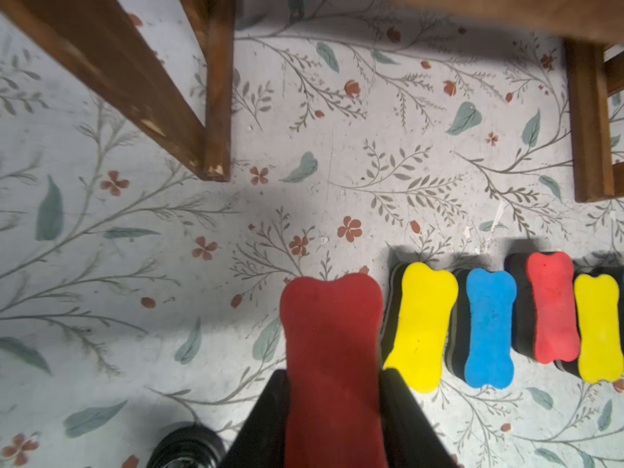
**Question:** Give the range difference of the surface at (529, 367) relative to the surface at (145, 400). Answer in centimeters.
**Answer:** around 2.4 centimeters

**Question:** Estimate the distance from the camera to the surface at (171, 405). Answer in centimeters.
**Answer:** around 15.9 centimeters

**Question:** The surface at (331, 206) is how far from the camera, in centimeters?
**Answer:** around 17.6 centimeters

**Question:** depth from camera for the surface at (56, 316)
Answer in centimeters.
**Answer:** around 15.7 centimeters

**Question:** Find the distance between the surface at (563, 364) and the camera. Answer in centimeters.
**Answer:** around 17.7 centimeters

